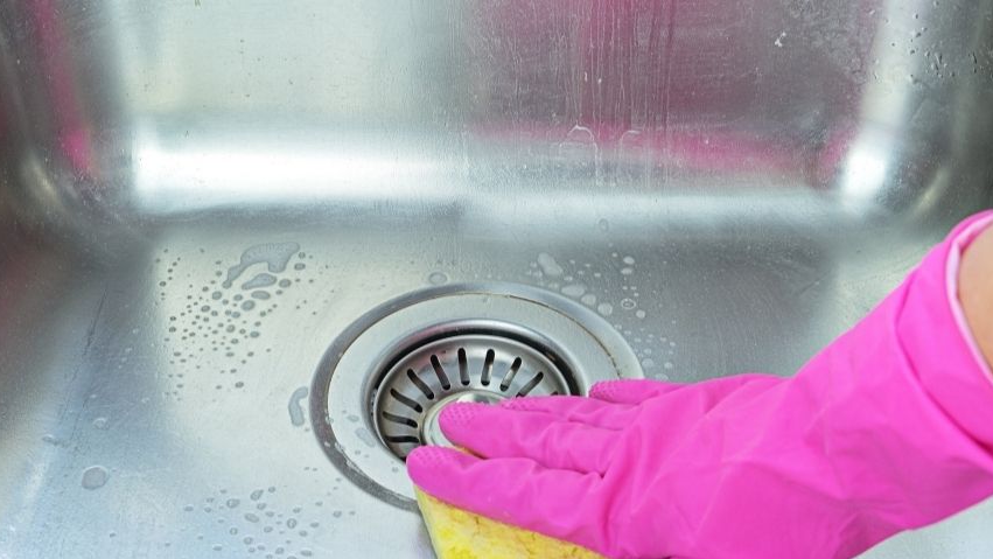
the drain strainer at (449,369) actual length: 10.7 cm
the drain strainer at (449,369) depth estimate: 59.4 cm
